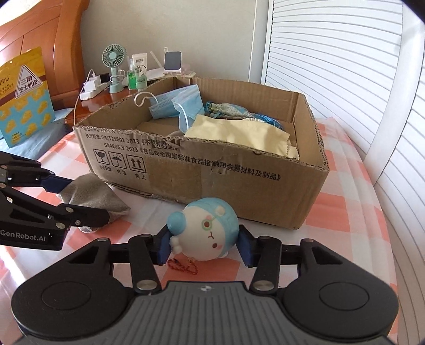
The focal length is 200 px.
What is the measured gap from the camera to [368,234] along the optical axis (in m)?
0.164

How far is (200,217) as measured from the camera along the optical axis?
126 millimetres

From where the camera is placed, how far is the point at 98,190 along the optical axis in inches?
6.76

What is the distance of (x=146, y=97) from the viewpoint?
0.286m

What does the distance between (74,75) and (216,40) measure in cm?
66.7

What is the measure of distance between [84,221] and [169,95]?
0.781 feet

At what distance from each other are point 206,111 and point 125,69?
0.659 meters

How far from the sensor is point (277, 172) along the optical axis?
13.9 centimetres

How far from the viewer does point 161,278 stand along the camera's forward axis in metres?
0.143

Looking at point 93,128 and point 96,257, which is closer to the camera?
point 96,257

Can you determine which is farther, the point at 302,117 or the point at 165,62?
the point at 165,62

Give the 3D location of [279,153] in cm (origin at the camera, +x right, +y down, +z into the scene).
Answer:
(8.9, -3.5, 23.8)

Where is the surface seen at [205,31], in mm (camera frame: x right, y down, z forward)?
(-17, -698, 741)

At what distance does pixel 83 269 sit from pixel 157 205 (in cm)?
13.9

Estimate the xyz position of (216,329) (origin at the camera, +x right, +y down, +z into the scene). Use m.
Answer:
(0.002, 0.040, 0.042)

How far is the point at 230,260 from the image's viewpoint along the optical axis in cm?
15.7

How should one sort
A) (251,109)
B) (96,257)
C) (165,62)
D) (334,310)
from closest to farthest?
(334,310), (96,257), (251,109), (165,62)

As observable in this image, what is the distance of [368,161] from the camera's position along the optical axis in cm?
28.1

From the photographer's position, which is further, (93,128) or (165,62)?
(165,62)

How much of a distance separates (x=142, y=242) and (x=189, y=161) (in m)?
0.081

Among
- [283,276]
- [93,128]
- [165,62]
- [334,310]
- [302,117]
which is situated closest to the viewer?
[334,310]

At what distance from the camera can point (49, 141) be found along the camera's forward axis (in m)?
0.502

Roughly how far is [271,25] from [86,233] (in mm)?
1010
